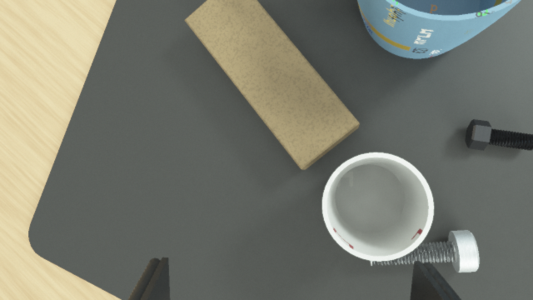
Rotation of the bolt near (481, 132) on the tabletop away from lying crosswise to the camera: 10 degrees
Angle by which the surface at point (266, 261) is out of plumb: 90 degrees
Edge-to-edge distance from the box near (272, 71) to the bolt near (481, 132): 0.052 m
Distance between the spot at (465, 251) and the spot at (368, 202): 0.048 m
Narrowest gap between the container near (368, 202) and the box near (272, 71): 0.012 m
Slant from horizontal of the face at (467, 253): 4 degrees
